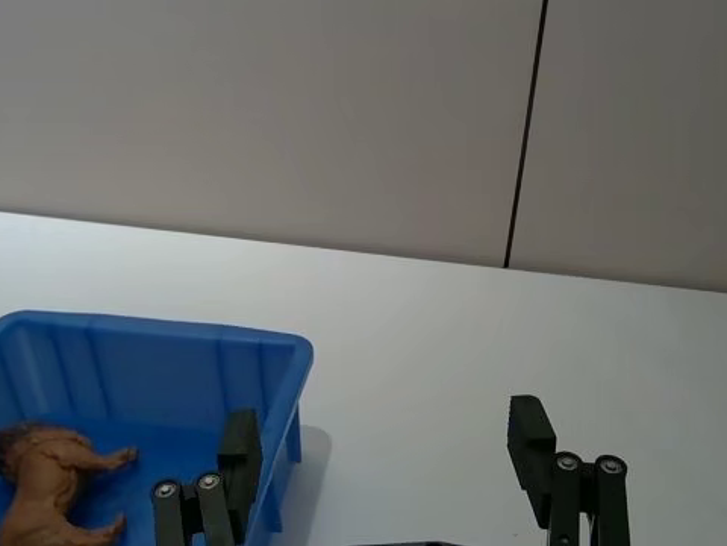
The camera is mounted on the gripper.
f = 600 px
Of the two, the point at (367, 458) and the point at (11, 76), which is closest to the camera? The point at (367, 458) is nearer the lens.
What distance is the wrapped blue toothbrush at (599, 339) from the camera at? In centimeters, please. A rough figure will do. I don't see the wrapped blue toothbrush anywhere in the frame.
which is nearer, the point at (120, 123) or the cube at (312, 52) There isn't a cube in this view.
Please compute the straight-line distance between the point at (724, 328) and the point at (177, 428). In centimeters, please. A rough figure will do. Estimated: 42 cm.
